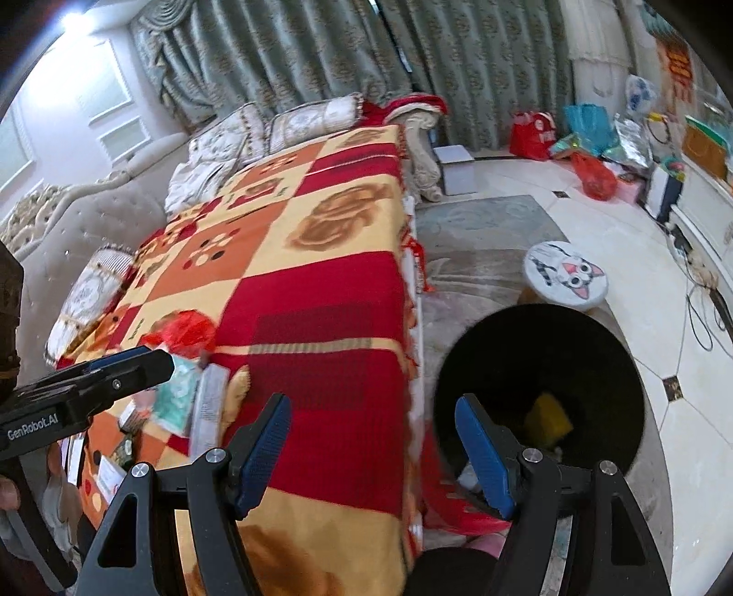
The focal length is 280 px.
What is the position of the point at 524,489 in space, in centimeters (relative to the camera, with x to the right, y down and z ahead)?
(4.4, 4.6, 6.2)

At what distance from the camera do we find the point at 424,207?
4.219 feet

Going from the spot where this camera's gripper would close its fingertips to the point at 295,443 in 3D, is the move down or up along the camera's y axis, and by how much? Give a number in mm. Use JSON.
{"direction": "down", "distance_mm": 58}

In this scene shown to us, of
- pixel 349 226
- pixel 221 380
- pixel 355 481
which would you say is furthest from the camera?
pixel 349 226

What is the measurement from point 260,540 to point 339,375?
0.523 ft

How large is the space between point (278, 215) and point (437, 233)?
79.2 cm

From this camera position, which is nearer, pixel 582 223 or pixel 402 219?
pixel 402 219

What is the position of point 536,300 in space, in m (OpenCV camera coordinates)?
(0.499, -0.078, 0.734)

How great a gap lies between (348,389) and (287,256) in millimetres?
245

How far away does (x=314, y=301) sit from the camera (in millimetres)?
310

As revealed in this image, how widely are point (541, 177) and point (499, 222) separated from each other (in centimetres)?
65.7

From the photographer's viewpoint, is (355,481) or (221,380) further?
(221,380)

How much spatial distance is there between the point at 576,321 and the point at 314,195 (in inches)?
19.77

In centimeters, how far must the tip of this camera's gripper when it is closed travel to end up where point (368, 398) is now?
9.4

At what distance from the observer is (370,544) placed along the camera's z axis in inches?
5.87

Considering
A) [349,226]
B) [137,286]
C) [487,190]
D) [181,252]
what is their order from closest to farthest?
1. [349,226]
2. [181,252]
3. [137,286]
4. [487,190]

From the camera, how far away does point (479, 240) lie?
102.9 cm

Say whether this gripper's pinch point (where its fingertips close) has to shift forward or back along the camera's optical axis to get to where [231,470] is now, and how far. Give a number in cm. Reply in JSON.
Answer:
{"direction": "back", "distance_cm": 6.0}

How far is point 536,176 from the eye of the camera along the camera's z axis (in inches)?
50.61

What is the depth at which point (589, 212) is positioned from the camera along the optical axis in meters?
0.994

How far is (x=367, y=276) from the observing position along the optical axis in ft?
1.026

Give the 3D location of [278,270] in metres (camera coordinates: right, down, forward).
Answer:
(-0.125, -0.078, 0.374)

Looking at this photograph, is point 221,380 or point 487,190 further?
point 487,190

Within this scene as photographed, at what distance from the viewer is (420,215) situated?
1.245m

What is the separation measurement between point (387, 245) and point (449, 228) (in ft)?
2.962

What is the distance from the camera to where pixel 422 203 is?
1.314 m

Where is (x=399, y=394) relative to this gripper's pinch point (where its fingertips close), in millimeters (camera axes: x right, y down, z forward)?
(24, 19, 97)
